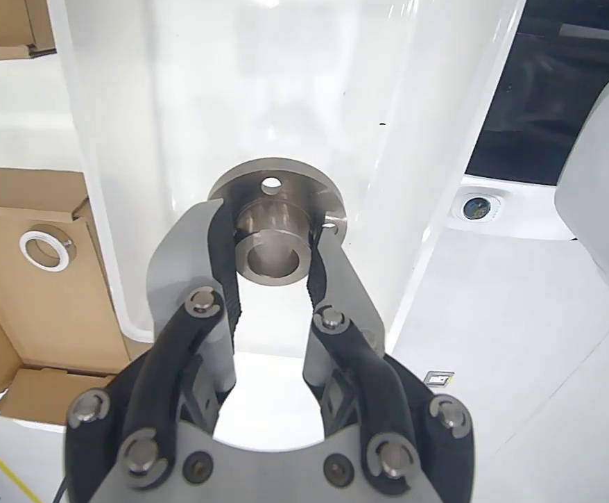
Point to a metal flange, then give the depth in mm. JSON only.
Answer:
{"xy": [279, 187], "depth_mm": 129}

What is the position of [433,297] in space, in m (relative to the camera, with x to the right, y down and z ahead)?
(0.473, 0.168, 1.279)

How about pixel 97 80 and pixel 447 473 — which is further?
pixel 97 80

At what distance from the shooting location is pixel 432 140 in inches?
10.28

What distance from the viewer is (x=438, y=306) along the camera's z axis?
1.313 metres

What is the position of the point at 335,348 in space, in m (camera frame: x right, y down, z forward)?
(0.008, 0.024, 0.087)

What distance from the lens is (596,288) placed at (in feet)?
4.267

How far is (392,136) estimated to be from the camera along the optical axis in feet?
0.847

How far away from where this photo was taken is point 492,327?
1.408m

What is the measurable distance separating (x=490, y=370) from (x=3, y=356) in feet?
5.861

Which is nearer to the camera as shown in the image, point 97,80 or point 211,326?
point 211,326

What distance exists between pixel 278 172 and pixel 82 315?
36.6 centimetres

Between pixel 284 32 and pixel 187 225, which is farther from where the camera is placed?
pixel 284 32

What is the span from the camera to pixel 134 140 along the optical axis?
9.86 inches

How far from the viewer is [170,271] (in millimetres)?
92

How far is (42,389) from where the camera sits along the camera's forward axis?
0.404 m

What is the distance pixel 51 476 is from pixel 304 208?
364.9cm
